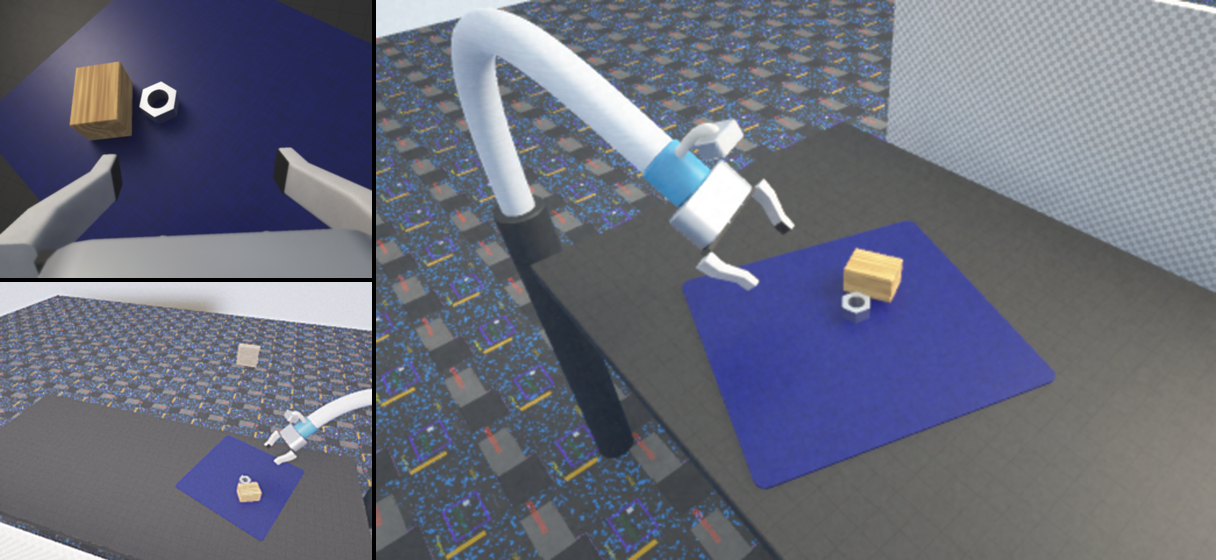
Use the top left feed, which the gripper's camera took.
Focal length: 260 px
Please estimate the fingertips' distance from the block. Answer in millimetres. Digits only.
149
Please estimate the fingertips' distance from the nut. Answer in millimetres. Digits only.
158
